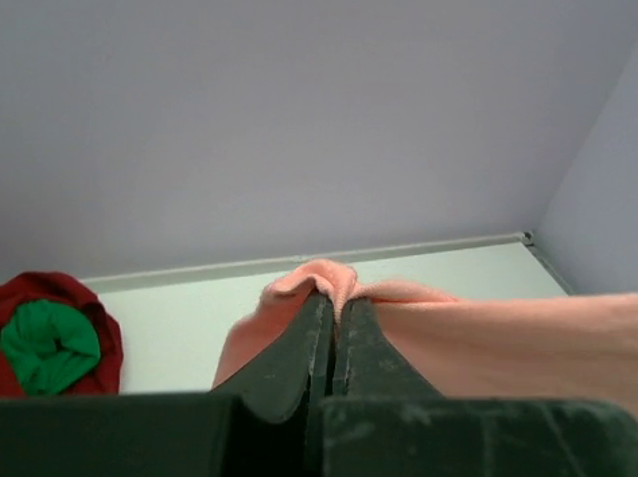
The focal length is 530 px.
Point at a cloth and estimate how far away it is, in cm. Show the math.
Location: (47, 341)
Opposite edges: (22, 303), (73, 380)
Size in the image = sqrt((73 - 22)^2 + (380 - 303)^2) = 92 px
Actual size ≈ 11.5 cm
Distance from the camera = focal length * actual size / size in the image = 530 * 11.5 / 92 = 66.2 cm
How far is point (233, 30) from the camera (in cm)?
64.9
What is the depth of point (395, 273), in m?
0.975
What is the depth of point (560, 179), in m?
1.101
